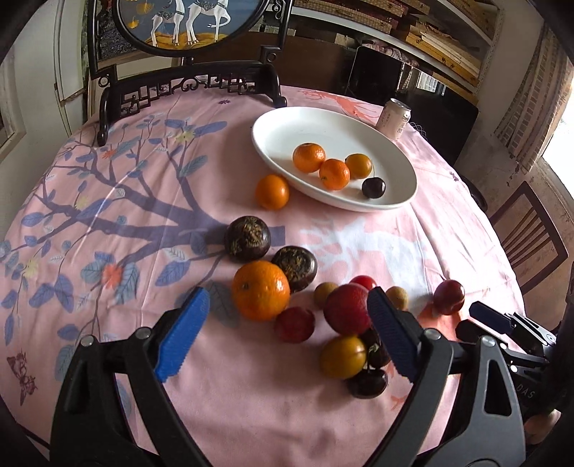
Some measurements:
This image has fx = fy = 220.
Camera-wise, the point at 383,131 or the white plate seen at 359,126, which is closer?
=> The white plate seen at 359,126 is in front.
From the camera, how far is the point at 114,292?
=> 14.6 cm, roughly.
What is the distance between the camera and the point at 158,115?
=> It's about 32.9 cm away.
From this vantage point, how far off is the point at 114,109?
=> Around 28.6 cm.
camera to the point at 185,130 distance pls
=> The depth is 30.2 cm.
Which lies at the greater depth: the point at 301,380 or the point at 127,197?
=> Farther: the point at 127,197
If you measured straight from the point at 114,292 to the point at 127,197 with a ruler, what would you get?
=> About 12.1 cm, straight-line.
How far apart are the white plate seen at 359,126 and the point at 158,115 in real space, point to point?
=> I'd say 38.6 cm.
